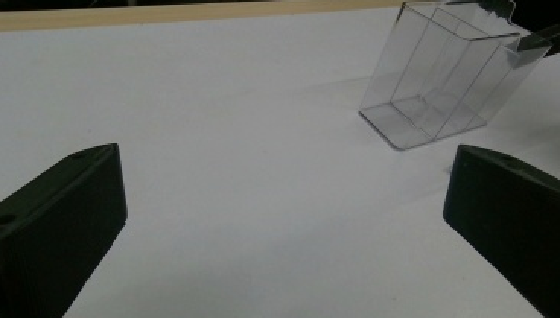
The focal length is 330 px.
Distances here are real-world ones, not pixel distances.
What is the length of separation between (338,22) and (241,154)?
0.985ft

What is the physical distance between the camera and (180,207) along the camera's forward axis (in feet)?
0.685

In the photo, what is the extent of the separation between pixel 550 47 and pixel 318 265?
0.267 m

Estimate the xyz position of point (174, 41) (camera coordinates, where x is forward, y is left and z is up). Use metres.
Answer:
(0.349, 0.115, 0.127)

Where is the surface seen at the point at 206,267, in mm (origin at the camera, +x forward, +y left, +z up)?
(185, 42, -61)

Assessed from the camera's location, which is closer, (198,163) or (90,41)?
(198,163)

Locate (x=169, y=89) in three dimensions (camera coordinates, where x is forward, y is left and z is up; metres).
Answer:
(0.291, 0.099, 0.063)

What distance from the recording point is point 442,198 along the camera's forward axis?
254 millimetres

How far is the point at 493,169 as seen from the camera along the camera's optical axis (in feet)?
0.266

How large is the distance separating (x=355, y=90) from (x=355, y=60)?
0.065 metres

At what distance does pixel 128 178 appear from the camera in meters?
0.217

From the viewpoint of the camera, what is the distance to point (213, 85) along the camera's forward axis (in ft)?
1.003

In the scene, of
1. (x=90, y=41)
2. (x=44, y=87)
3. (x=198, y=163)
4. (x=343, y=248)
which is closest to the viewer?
(x=343, y=248)

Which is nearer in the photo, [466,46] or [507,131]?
[466,46]

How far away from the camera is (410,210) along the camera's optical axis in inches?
9.49

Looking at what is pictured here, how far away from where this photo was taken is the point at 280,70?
0.344 meters

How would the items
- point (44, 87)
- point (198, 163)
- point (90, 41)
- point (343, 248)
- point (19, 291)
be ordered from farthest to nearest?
1. point (90, 41)
2. point (44, 87)
3. point (198, 163)
4. point (343, 248)
5. point (19, 291)

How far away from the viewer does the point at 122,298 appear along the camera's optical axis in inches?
6.50

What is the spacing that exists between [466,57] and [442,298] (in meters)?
0.157

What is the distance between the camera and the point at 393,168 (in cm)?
27.0

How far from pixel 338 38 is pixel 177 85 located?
0.746 feet

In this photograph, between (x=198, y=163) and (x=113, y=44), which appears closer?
(x=198, y=163)

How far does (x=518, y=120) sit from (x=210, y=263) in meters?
0.348
